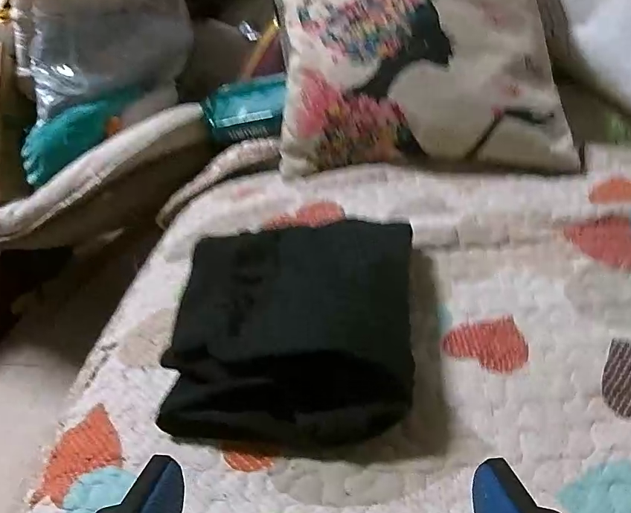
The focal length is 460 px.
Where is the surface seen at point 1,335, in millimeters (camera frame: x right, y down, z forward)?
(-908, 185, 1085)

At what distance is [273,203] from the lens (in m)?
0.541

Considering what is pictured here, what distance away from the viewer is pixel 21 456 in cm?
72.6

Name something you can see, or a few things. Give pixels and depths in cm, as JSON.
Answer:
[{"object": "printed cushion", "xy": [416, 57], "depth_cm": 49.3}, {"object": "black pants", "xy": [297, 340], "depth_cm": 25.5}]

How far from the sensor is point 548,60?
19.00 inches

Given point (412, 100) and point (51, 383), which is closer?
point (412, 100)

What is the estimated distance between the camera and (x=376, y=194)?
51.4 centimetres

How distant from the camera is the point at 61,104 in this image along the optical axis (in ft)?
2.231

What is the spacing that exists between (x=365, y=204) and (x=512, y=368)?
265mm

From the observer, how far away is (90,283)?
1242mm

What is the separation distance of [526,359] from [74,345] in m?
1.039

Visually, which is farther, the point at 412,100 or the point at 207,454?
the point at 412,100

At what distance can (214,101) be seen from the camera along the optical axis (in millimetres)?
705

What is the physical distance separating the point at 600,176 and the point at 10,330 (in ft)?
4.648

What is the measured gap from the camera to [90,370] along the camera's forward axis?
1.253 feet

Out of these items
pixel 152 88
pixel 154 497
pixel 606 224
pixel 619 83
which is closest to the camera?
pixel 154 497

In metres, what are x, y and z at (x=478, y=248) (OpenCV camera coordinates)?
(0.147, -0.011, 0.399)

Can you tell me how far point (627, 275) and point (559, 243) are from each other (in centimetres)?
7.1
